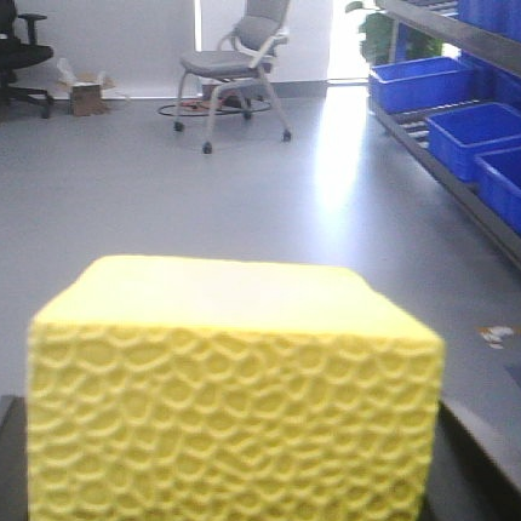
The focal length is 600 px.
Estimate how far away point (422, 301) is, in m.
2.027
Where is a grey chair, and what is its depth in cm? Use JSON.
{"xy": [234, 62], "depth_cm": 336.2}
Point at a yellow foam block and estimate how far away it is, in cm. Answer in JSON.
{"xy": [234, 413], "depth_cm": 7.5}
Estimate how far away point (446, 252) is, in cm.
230.7
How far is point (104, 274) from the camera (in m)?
0.093
